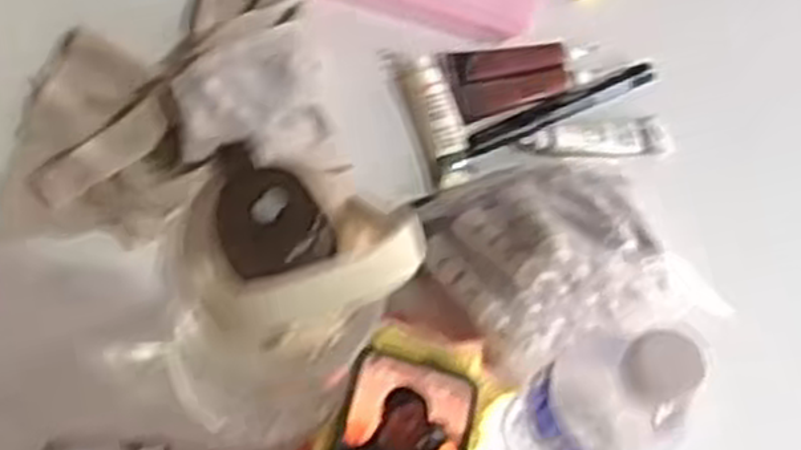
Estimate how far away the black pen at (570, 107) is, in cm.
71.1
